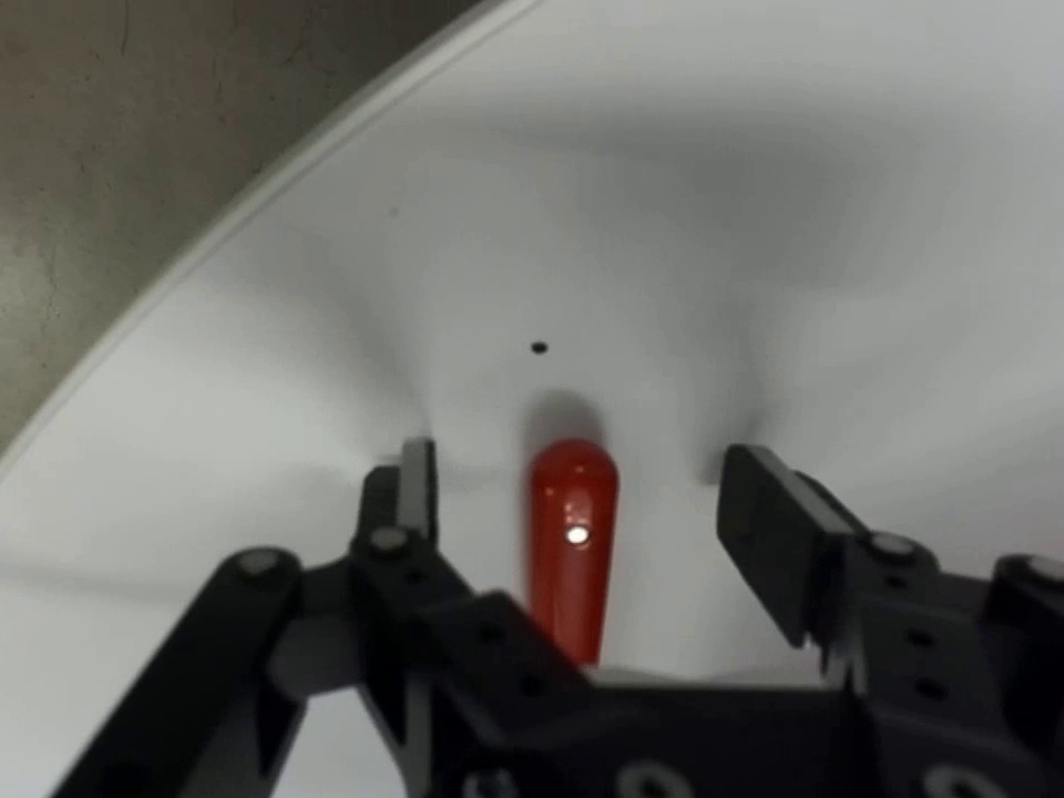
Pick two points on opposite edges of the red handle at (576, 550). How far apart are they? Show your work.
Actual span ≈ 1.7 cm
Opposite edges: (527, 548), (612, 553)
Apparent span = √((612 - 527)² + (553 - 548)²) = 85 px
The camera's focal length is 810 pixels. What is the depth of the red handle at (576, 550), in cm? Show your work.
Distance from the camera = focal length · actual span / apparent span = 810 · 1.7 / 85 = 16.2 cm
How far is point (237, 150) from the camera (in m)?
0.88
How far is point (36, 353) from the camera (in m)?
1.00
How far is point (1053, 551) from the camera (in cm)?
17.9
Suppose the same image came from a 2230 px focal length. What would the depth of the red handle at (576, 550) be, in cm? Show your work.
Distance from the camera = focal length · actual span / apparent span = 2230 · 1.7 / 85 = 44.6 cm
